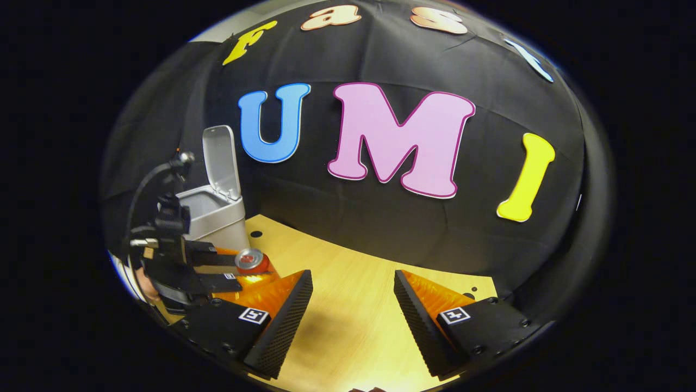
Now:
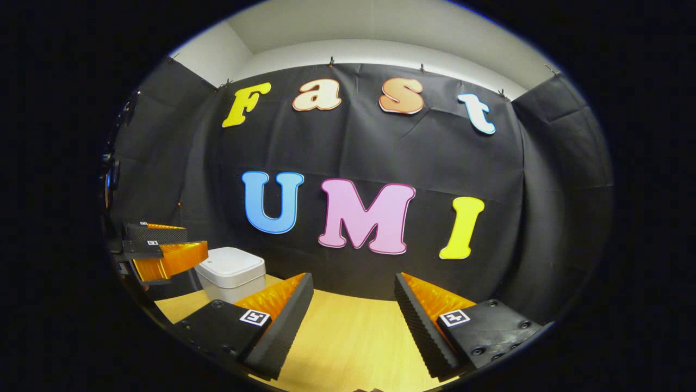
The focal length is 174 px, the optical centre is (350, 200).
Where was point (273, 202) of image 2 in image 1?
[272, 123]
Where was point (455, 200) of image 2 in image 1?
[526, 135]
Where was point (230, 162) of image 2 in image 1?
[228, 92]
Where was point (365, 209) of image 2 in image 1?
[399, 122]
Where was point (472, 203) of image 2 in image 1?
[544, 147]
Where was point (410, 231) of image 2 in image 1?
[464, 166]
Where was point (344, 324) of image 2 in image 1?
[351, 295]
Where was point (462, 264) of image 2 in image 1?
[516, 230]
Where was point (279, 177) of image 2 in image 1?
[280, 92]
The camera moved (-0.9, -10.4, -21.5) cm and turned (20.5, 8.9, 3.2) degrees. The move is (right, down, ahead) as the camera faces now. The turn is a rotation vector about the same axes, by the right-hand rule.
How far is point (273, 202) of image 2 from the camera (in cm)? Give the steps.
Match in image 1: (272, 123)
Lens distortion: too large to triangulate
Depth ≈ 72.7 cm
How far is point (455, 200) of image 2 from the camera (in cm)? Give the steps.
Match in image 1: (526, 135)
Lens distortion: too large to triangulate
Depth ≈ 55.6 cm
